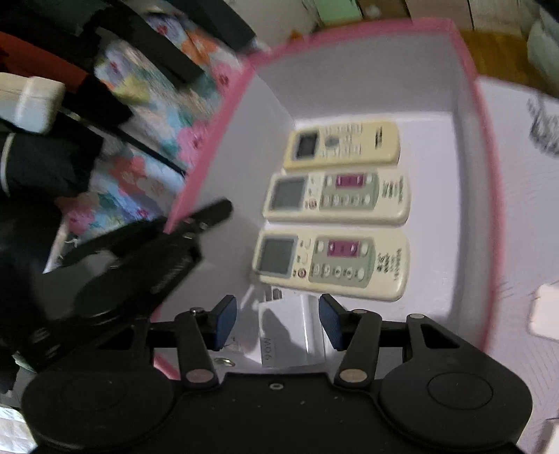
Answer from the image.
In this picture, how far from the camera is point <340, 408>?
=> 4.7 cm
Which is further into the scene, point <130, 216> or point <265, 300>?
=> point <130, 216>
Along the camera's depth axis, how much farther is point <405, 220> than point <357, 358>?
=> 13.0 cm
Depth estimate for point <403, 111>, please.
=> 22.7 cm
Is point <189, 229> less than 6.9 cm away from where the picture was taken?
=> no
How far apart are point <265, 300> and point <130, 216> in real space, point to point?
=> 70.9 cm
Could you tell me how far apart point <405, 220> and point <403, 111> really are?
=> 12.8 cm
